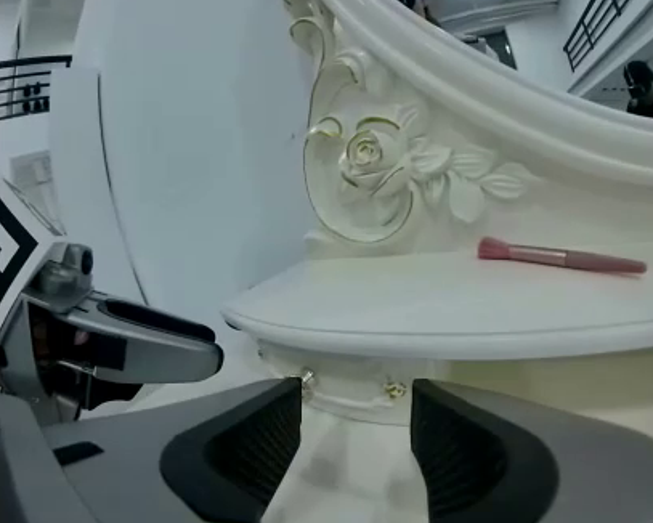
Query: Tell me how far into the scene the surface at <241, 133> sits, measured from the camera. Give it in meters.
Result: The depth is 0.350 meters.
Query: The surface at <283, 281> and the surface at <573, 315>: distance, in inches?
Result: 9.0 inches or so.
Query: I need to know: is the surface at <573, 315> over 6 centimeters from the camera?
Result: Yes.
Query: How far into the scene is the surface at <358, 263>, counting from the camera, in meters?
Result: Depth: 0.239 meters.
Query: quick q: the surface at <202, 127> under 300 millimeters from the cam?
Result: No.
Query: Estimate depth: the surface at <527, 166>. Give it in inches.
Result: Depth: 5.5 inches.
